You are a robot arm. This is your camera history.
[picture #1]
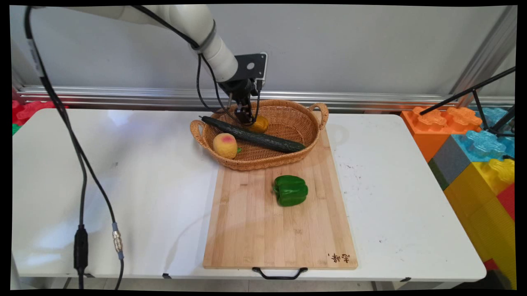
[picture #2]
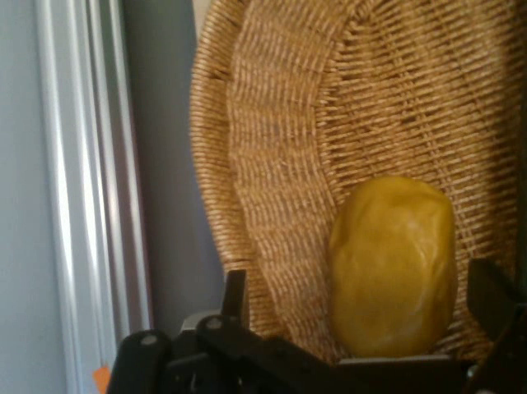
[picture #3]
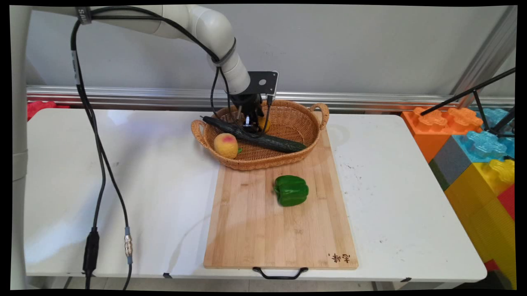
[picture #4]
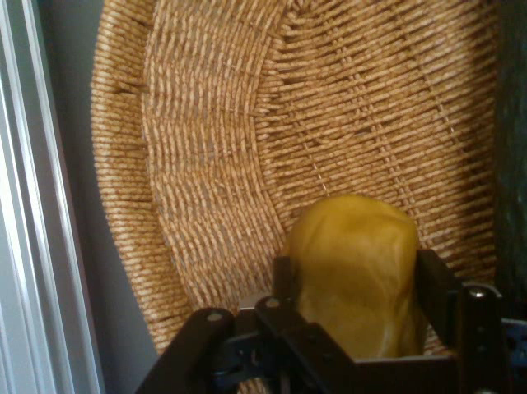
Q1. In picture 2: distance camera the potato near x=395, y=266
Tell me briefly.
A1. 0.231 metres.

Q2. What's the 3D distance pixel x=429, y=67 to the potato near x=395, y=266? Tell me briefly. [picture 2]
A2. The distance is about 0.110 metres.

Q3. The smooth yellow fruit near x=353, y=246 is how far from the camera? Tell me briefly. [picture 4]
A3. About 0.172 metres.

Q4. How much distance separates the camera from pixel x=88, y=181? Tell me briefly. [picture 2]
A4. I'd estimate 0.487 metres.

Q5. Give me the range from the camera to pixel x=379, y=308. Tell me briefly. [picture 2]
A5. About 0.232 metres from the camera.

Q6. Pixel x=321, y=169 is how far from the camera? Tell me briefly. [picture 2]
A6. Roughly 0.283 metres.

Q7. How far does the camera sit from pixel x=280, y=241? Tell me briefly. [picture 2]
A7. Looks like 0.272 metres.

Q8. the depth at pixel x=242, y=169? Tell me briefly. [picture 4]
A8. 0.236 metres, roughly.

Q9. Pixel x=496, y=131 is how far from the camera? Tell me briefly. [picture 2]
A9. Pixel x=496, y=131 sits about 0.252 metres away.

